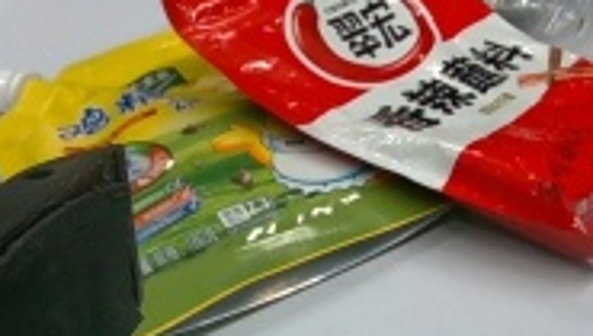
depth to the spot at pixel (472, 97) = 29.1 centimeters
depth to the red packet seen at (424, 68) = 30.9 centimeters
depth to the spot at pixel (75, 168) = 8.3 centimeters
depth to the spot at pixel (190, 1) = 29.5 centimeters
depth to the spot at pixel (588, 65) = 31.0 centimeters
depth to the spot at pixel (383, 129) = 26.3 centimeters
